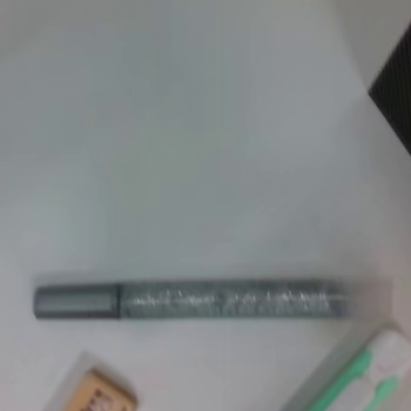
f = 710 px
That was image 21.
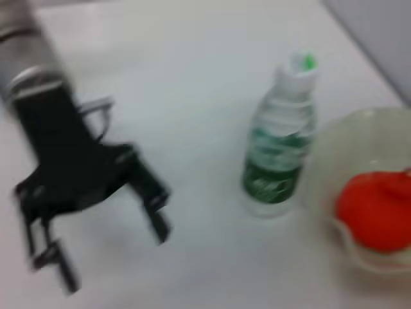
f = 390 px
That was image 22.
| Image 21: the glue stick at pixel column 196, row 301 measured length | 0.118 m |
